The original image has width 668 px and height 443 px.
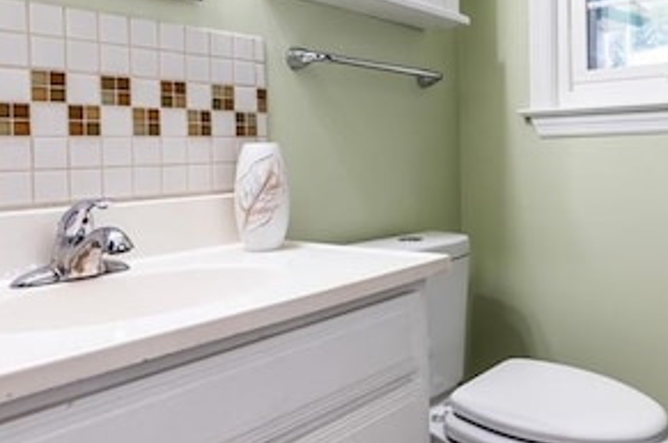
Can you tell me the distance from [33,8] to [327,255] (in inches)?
22.9

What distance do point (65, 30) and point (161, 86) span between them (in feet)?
0.53

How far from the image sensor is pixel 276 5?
1305mm

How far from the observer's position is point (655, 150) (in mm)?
1315

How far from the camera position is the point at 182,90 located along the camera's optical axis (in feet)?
3.86

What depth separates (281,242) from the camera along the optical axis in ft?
3.94

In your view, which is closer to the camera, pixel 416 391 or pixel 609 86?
pixel 416 391

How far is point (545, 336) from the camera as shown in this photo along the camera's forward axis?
159 cm

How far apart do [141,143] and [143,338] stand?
58cm

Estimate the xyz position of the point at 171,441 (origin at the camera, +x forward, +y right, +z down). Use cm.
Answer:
(68, -15, 21)

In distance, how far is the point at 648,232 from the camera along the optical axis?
4.42 ft

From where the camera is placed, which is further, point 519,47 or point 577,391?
point 519,47

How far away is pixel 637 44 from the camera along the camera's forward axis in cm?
137

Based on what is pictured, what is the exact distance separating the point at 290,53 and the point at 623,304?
1.00 meters

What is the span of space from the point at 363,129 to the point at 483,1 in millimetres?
561

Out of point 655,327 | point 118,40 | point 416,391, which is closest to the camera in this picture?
point 416,391

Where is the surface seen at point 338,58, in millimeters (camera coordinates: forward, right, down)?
(1329, 18, -359)

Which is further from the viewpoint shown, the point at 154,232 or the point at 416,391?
the point at 154,232

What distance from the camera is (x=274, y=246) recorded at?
119cm

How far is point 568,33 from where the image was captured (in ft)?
4.83

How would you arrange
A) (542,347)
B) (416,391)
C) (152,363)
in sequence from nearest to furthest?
(152,363), (416,391), (542,347)

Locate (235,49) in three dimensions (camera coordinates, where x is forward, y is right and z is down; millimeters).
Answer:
(1243, -180, -343)

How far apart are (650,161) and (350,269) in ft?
2.85
